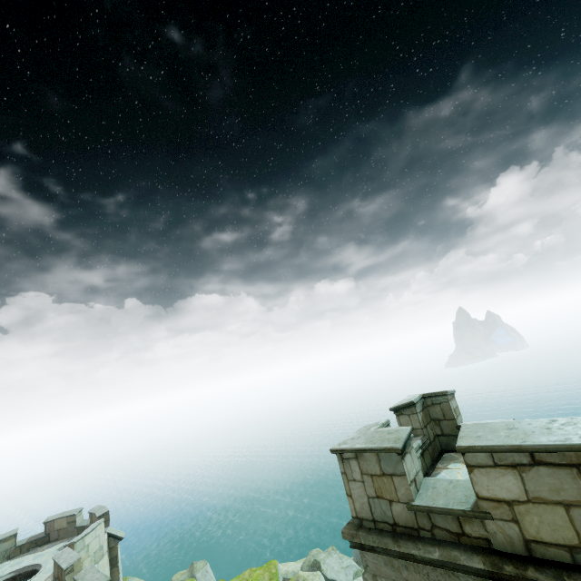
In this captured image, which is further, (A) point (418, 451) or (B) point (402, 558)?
(A) point (418, 451)

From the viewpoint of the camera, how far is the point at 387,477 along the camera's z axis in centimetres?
462

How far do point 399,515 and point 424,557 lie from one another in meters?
0.53

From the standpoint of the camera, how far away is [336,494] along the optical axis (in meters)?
68.9

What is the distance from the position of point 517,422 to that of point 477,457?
2.50 ft

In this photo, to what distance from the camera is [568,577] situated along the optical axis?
313 cm

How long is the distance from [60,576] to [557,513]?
65.1 feet

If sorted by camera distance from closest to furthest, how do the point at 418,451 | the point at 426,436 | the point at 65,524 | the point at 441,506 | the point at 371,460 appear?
1. the point at 441,506
2. the point at 371,460
3. the point at 418,451
4. the point at 426,436
5. the point at 65,524

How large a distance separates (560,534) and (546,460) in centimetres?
78

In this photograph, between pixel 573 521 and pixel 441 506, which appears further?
pixel 441 506

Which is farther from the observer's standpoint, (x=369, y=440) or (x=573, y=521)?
(x=369, y=440)

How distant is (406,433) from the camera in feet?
15.8

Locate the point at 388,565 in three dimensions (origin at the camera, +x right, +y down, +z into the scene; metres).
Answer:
(1.53, 4.30, 4.55)

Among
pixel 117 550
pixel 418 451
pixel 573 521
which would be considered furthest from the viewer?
pixel 117 550

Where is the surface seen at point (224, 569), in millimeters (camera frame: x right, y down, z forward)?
(-11477, 48677, 50656)

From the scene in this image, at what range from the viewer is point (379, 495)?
15.4 ft

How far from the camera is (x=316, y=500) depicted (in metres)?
68.1

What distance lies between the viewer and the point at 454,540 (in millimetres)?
3988

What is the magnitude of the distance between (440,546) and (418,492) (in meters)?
0.65

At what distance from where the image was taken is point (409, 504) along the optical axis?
14.3 feet

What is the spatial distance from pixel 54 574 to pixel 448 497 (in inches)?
774

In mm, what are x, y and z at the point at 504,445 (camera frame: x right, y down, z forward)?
(2663, 1928, 3619)

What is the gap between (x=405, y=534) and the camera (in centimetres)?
439
